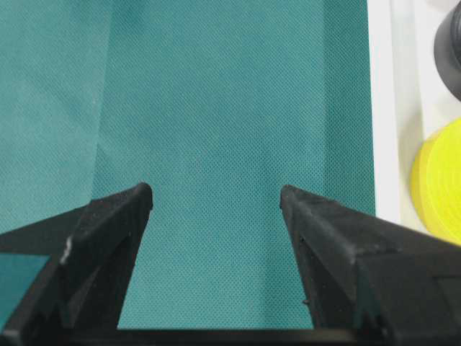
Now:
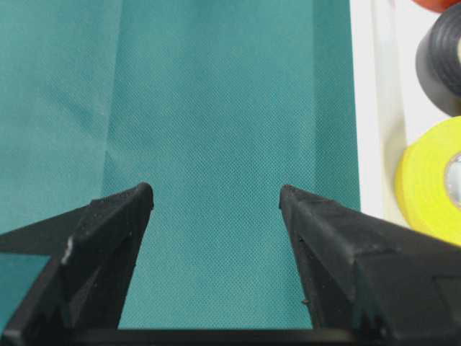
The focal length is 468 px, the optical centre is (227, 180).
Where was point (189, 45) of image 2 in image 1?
[189, 27]
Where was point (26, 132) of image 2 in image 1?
[10, 123]
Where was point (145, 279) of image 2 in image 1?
[140, 283]
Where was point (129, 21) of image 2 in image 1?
[123, 0]
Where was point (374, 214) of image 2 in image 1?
[390, 217]
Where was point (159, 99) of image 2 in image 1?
[156, 87]
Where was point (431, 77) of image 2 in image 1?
[452, 66]
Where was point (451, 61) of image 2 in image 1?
out of view
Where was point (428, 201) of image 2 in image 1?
[448, 202]
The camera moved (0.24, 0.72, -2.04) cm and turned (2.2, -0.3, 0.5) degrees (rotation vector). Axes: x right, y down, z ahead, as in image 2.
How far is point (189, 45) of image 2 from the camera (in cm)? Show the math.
Same point in image 1: (189, 27)
Lens distortion: small
Without the rotation = (189, 27) rotated by (-2.2, 0.3, -0.5) degrees = (191, 47)
Parallax in x = 191 − 189 = 2 px, too small to triangulate
Depth by eye ≈ 28.2 cm
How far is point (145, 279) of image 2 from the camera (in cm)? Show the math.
Same point in image 1: (140, 283)
Lens distortion: small
Without the rotation = (140, 283) rotated by (-2.2, 0.3, -0.5) degrees = (143, 303)
Parallax in y = 303 − 279 = 24 px
Pixels from centre = 303 − 180 = 123 px
Depth = (focal length × move down − pixels from centre × move ahead) ÷ parallax = (468 × 0.72 − 123 × (-2.04)) ÷ 24 = (336.96 − (-250.92)) ÷ 24 = 587.88 ÷ 24 = 24.5 cm
